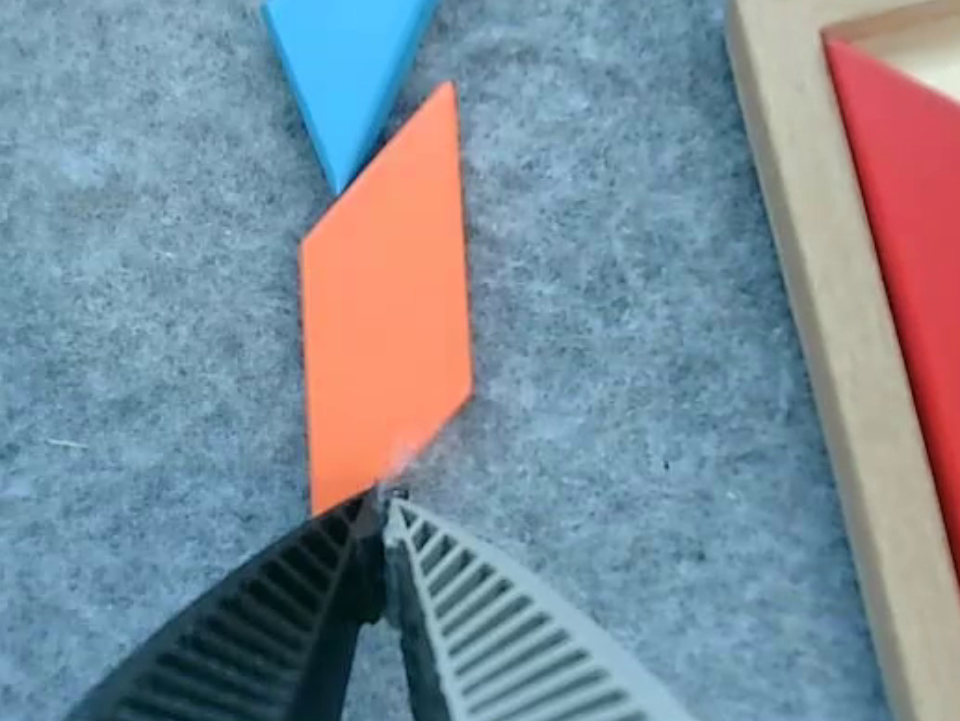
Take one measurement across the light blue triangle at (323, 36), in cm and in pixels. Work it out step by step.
Real size ≈ 2.5 cm
Opposite edges: (262, 10), (407, 72)
Size in pixels = √((407 - 262)² + (72 - 10)²) = 158 px
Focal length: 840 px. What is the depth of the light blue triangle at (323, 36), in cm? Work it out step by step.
Distance = focal length × real size / size in pixels = 840 × 2.5 / 158 = 13.3 cm
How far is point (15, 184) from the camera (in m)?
0.141
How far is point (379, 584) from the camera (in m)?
0.113
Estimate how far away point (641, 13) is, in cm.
13.2
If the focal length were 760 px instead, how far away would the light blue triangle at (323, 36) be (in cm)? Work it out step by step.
Distance = focal length × real size / size in pixels = 760 × 2.5 / 158 = 12.0 cm
